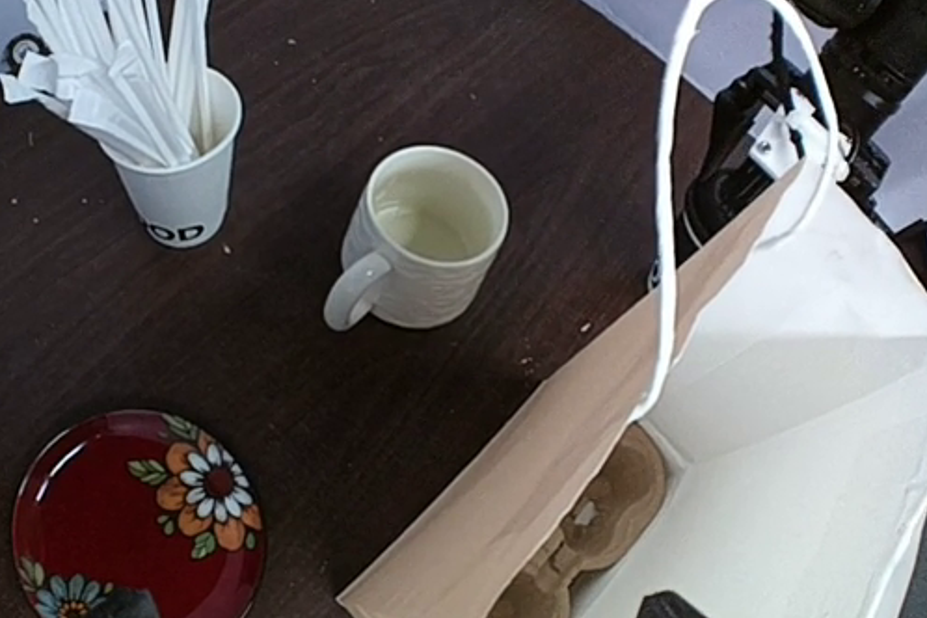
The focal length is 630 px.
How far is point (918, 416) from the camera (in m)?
0.19
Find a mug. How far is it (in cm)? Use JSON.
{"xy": [445, 220], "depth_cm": 44.3}
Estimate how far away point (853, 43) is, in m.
0.26
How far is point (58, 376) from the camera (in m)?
0.38
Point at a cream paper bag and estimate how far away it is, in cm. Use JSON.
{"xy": [803, 419], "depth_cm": 27.0}
